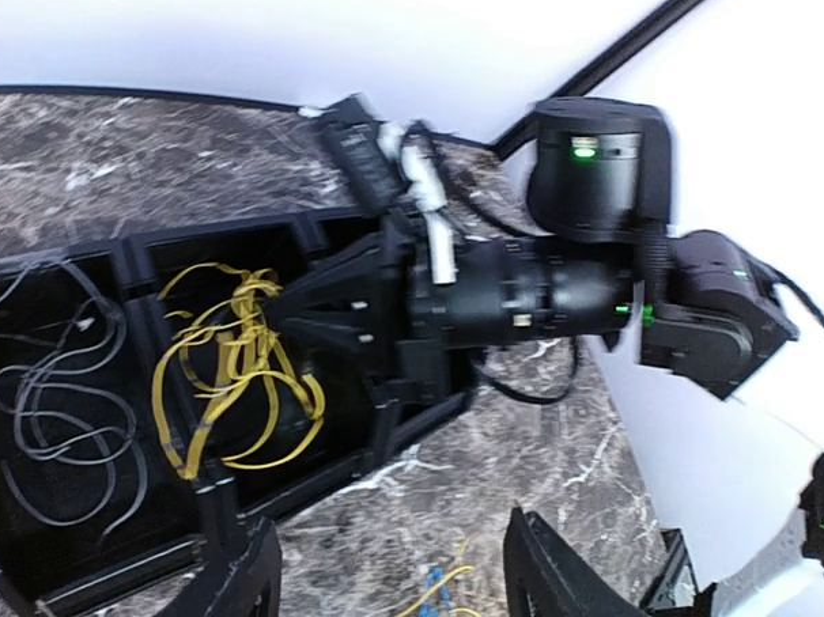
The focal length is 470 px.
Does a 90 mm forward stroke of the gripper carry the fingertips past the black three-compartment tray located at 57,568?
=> Yep
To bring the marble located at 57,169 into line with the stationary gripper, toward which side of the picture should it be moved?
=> Right
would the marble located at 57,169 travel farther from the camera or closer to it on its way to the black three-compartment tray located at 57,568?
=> Closer
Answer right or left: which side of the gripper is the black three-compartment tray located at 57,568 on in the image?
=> Left
